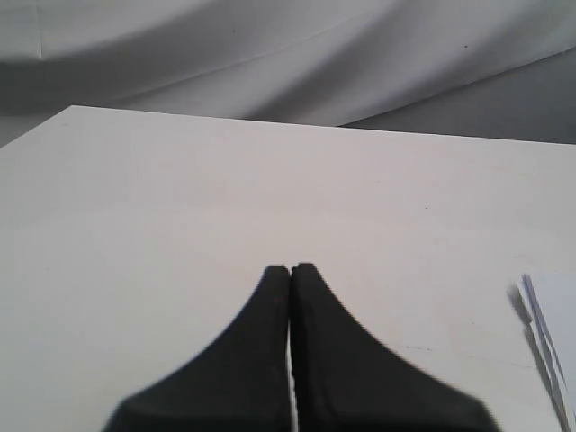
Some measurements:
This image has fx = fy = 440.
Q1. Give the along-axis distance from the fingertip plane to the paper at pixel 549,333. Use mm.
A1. Still 175 mm.

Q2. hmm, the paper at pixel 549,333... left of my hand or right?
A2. Right, that's it.

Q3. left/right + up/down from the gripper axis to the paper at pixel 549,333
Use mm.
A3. It's 194 mm right and 141 mm down.

